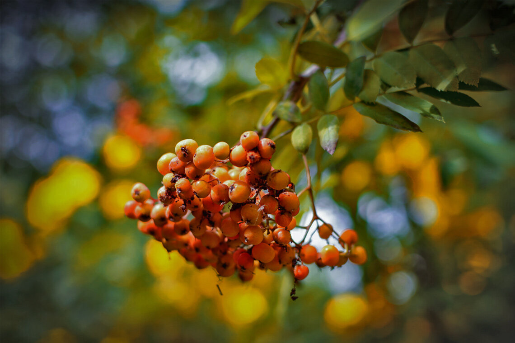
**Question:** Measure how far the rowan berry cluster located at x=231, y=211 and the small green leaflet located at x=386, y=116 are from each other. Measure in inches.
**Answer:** 3.1

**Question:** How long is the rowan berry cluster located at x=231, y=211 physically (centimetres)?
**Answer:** 10.2

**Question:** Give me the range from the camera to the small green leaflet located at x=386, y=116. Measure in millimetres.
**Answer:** 164

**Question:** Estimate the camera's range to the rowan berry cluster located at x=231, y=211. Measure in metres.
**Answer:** 0.156

